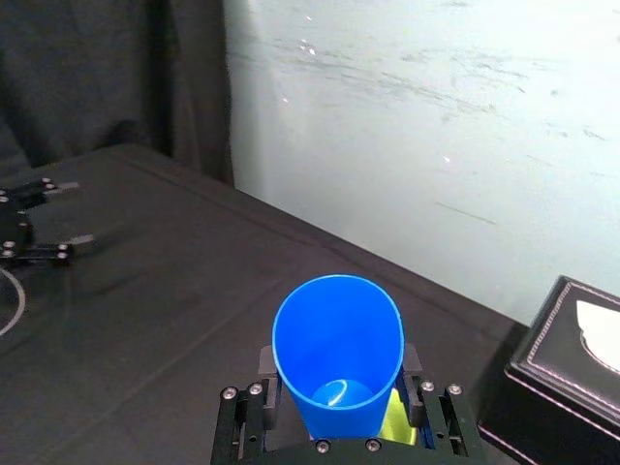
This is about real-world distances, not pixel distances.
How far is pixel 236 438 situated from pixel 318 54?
749 millimetres

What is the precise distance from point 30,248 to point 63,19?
0.539m

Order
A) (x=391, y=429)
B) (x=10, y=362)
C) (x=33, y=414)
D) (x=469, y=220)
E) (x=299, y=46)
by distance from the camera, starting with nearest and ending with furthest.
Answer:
(x=391, y=429) < (x=33, y=414) < (x=10, y=362) < (x=469, y=220) < (x=299, y=46)

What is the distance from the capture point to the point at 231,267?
49.5cm

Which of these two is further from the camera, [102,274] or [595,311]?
[102,274]

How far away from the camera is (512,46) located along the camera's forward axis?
1.705 feet

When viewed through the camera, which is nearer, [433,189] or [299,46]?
[433,189]

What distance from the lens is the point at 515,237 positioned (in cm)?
63.7

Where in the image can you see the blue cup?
(338,354)

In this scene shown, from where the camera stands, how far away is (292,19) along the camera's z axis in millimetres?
752

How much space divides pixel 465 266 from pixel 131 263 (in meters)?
0.580

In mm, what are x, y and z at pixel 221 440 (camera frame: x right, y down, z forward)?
(-34, 73, 138)

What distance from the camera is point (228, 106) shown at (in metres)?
0.829

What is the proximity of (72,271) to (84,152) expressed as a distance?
424 mm

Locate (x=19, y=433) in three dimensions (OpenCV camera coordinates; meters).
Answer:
(-0.249, 0.165, 0.321)

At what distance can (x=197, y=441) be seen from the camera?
314 mm

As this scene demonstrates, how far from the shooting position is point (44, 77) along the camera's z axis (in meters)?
0.701

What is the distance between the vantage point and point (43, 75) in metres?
0.697
